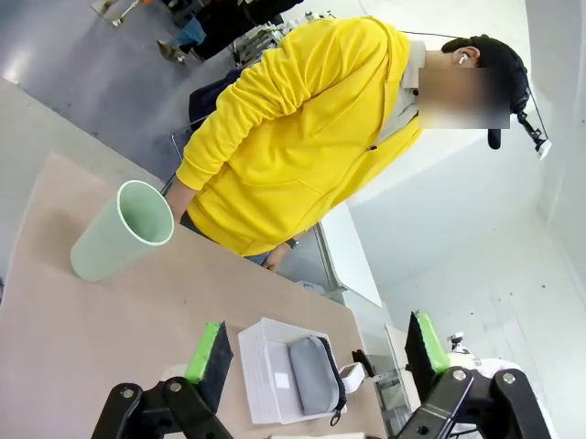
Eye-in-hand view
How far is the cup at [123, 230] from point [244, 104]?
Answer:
That's roughly 36.3 centimetres.
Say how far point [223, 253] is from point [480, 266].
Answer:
Looks like 347.2 centimetres.
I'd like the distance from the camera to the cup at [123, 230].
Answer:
Roughly 33.7 centimetres.
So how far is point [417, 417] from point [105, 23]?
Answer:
Close to 329.9 centimetres.
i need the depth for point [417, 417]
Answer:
7.4 centimetres or so.
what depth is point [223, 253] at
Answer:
75.3 centimetres or so.
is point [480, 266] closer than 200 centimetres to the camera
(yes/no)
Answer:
No
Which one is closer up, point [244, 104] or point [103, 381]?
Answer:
The closer one is point [103, 381].
